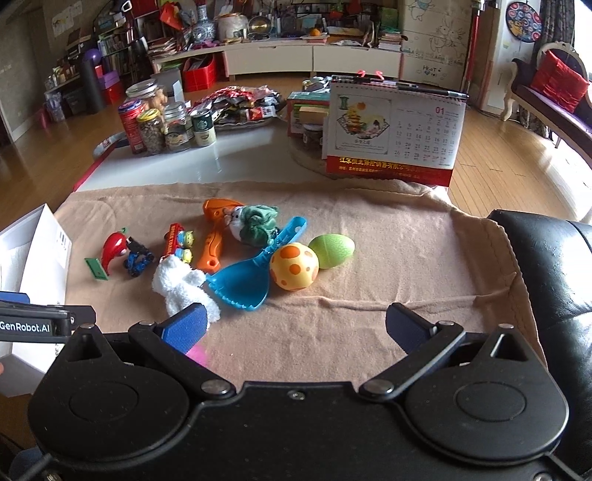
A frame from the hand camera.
Prompt: I'd like the distance from the camera to the spot at pixel (215,290).
(A) 0.21 meters
(B) 0.12 meters
(C) 0.37 meters
Response: C

Prompt: In terms of depth, which comes first from the camera: the spot at pixel (414,278) or the spot at pixel (489,163)?
(A) the spot at pixel (414,278)
(B) the spot at pixel (489,163)
Response: A

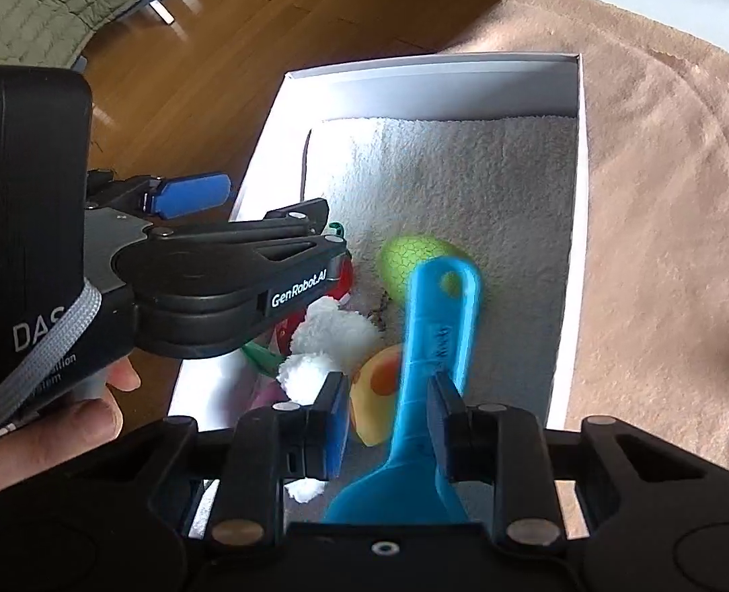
Prompt: I'd like the distance from the camera to the spot at pixel (629,209).
(A) 0.51 meters
(B) 0.32 meters
Response: B

Prompt: In terms of depth, which comes first from the camera: the spot at pixel (375,103) or the spot at pixel (10,77)?
(A) the spot at pixel (10,77)
(B) the spot at pixel (375,103)
Response: A

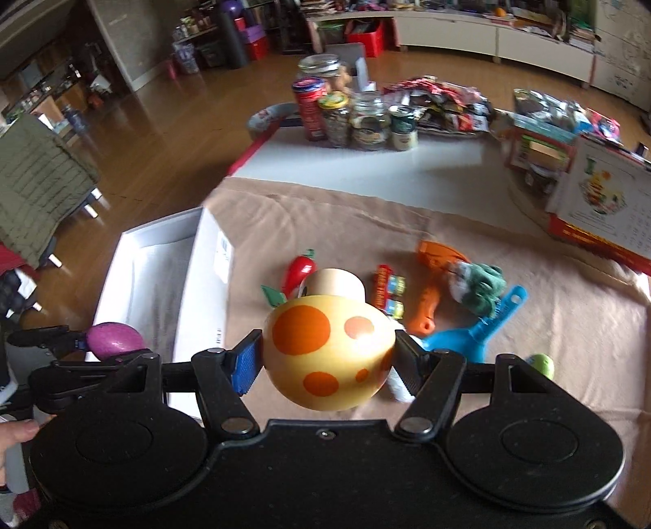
Prompt: I'd like the distance from the camera to the spot at pixel (144,153).
(A) 1.00 meters
(B) 0.35 meters
(C) 0.59 meters
(D) 1.69 meters
Response: D

Prompt: In terms of depth, which comes first from the camera: the spot at pixel (276,40) or the spot at pixel (176,144)?
(A) the spot at pixel (176,144)
(B) the spot at pixel (276,40)
Response: A

